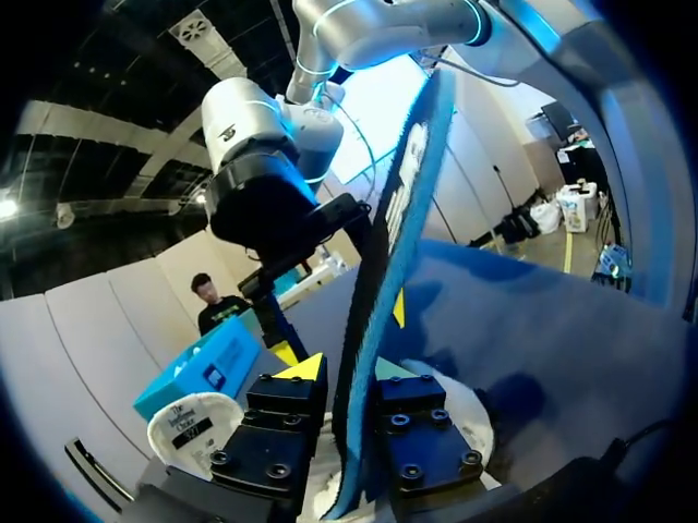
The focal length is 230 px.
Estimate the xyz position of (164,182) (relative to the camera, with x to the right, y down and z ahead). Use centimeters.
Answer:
(-401.2, -185.2, 361.8)

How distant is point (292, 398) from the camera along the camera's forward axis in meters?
0.068

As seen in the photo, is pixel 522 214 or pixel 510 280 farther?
pixel 522 214

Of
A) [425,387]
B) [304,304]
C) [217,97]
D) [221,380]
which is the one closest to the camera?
[425,387]

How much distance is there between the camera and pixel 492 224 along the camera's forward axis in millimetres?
2004

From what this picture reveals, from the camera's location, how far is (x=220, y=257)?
2604mm

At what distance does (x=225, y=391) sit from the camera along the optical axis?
0.427m

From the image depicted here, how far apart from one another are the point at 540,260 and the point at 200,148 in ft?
18.074

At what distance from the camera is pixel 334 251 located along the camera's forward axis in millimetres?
2205

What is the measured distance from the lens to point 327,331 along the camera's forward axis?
52.1cm

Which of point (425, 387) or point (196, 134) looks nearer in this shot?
point (425, 387)

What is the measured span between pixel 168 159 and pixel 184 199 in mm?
1481

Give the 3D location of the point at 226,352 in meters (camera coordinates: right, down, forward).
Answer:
(-0.319, 0.226, 0.519)

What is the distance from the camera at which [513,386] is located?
14.9cm

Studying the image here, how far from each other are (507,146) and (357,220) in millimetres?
2763

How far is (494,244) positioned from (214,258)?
10.337 feet

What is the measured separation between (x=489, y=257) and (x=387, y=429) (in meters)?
0.414

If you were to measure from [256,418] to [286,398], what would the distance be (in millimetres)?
13

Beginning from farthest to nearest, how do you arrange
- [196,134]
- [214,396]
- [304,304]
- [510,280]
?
1. [196,134]
2. [304,304]
3. [510,280]
4. [214,396]

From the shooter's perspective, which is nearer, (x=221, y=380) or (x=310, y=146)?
(x=310, y=146)

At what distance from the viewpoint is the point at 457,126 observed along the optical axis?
1.775 metres

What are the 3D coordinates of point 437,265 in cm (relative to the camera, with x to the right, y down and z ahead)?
(20.4, -0.4, 49.2)

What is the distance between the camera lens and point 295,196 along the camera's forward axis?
6.11 inches
